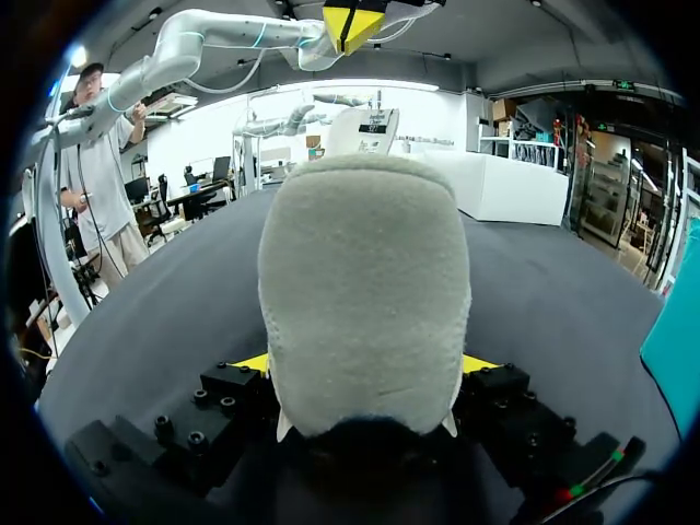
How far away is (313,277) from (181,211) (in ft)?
15.63

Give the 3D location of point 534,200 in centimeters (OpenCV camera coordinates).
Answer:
(39.3, -16.0, 41.6)

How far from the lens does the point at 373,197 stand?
0.06m

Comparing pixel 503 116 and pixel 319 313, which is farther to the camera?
pixel 503 116

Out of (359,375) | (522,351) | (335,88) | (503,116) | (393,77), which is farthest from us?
(335,88)

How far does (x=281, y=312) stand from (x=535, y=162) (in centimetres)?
388.8

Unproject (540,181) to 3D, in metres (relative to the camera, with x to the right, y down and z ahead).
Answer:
(0.404, -0.204, 0.390)

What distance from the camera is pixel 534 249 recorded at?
1.012ft

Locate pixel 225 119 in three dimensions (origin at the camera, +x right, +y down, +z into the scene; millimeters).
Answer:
(-3001, -3193, 3446)

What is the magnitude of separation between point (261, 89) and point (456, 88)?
406.4 centimetres

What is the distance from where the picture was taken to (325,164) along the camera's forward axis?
2.45 inches

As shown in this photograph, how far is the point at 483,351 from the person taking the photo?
14.3cm

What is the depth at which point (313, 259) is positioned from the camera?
0.06 meters

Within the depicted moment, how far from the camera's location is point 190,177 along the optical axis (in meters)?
3.24

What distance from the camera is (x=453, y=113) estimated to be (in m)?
3.81

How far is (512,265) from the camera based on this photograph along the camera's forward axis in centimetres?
26.0

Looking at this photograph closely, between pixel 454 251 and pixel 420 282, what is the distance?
1.4 centimetres

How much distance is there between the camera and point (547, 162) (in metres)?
2.25

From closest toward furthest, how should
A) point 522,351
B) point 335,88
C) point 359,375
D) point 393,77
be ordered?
point 359,375 → point 522,351 → point 393,77 → point 335,88

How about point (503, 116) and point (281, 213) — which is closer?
point (281, 213)

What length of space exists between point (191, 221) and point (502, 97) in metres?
6.78

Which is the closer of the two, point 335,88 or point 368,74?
point 368,74

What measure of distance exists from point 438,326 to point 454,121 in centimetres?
528.6
